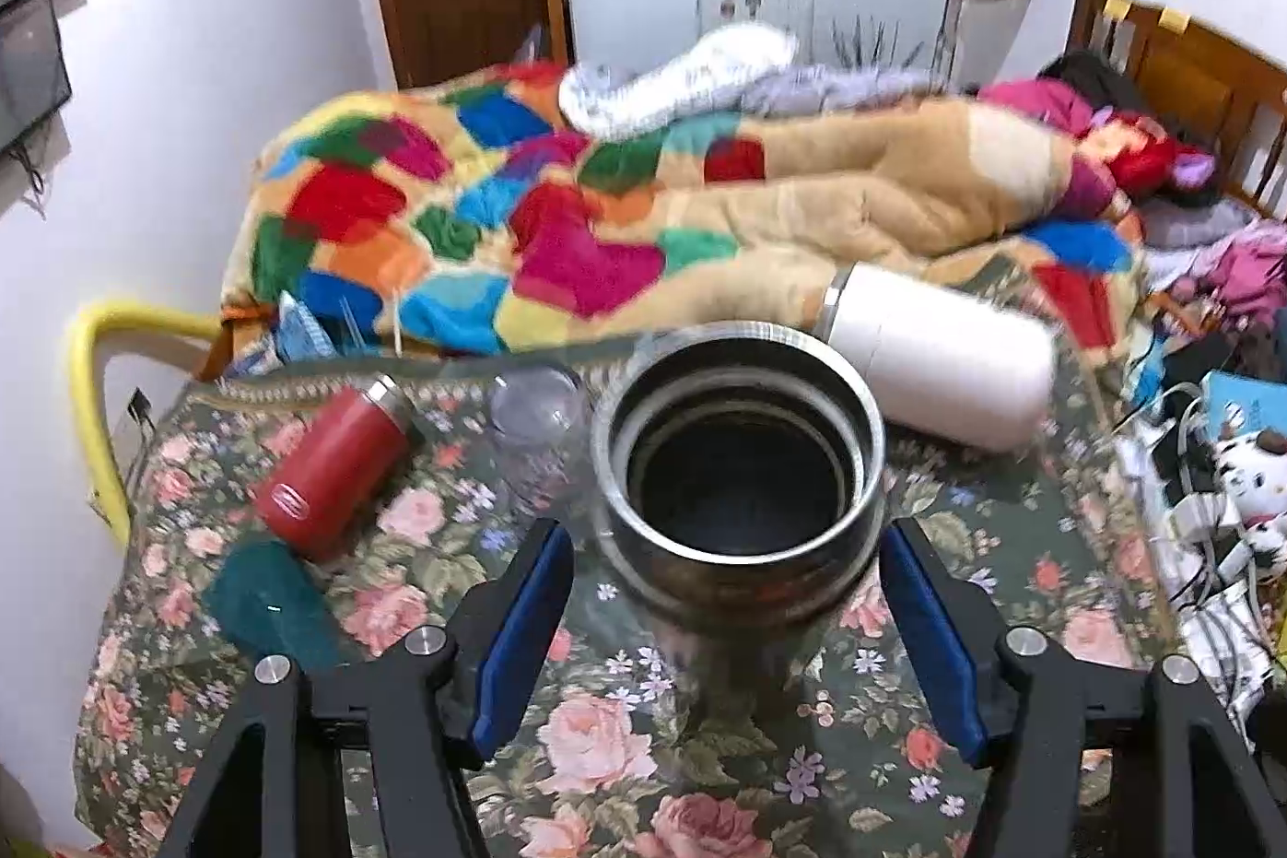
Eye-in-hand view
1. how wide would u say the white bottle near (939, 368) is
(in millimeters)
Best guess: 87 mm.
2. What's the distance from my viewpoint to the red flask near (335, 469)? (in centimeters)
Depth: 28.3 cm.
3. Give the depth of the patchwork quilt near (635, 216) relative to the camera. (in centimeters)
Around 67.5 cm.
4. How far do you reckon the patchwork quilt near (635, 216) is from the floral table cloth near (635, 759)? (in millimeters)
Somewhere around 597 mm.
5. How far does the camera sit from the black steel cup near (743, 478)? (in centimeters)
Roughly 13.8 cm.
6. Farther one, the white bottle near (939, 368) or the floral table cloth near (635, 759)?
I'd go with the white bottle.
